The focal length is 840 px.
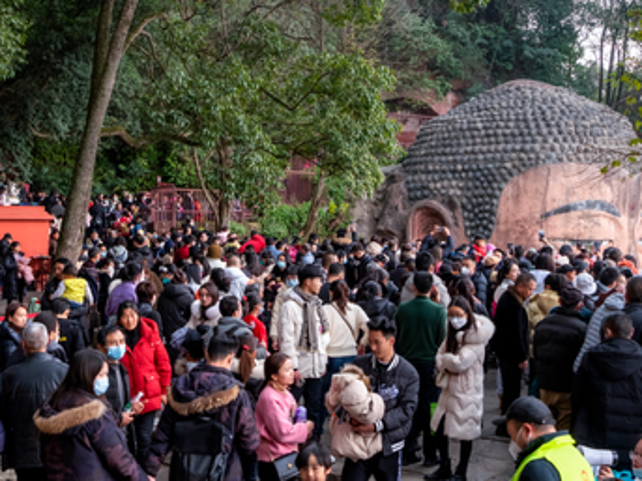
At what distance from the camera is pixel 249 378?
19.5ft

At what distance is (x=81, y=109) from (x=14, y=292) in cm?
643

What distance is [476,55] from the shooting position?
33088 millimetres

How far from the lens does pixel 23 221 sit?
1799 cm

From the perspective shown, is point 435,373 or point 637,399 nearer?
point 637,399

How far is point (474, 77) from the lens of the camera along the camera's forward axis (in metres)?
33.9

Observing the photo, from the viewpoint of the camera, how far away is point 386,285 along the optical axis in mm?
8720

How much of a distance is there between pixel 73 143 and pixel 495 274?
13032mm

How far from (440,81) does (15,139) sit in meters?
17.9

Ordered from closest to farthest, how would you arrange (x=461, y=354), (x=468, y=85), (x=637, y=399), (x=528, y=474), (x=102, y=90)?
(x=528, y=474) < (x=637, y=399) < (x=461, y=354) < (x=102, y=90) < (x=468, y=85)

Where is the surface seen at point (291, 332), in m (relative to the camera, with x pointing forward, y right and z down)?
(6.52, -0.24, 0.71)

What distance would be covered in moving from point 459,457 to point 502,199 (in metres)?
13.7

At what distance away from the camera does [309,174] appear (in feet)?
88.1

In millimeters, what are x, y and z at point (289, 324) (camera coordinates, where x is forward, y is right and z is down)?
(6510, -249, 652)

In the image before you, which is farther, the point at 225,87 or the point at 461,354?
the point at 225,87

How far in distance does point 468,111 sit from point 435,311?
16.2m

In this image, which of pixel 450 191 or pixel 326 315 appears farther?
pixel 450 191

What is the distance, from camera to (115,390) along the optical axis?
5447mm

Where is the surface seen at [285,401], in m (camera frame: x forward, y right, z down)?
(5.09, -0.22, 0.97)

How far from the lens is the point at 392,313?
7259 millimetres

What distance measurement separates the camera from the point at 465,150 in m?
21.0

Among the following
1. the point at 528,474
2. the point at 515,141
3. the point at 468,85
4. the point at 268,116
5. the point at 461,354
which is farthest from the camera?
the point at 468,85

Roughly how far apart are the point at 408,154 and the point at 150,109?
9809 mm
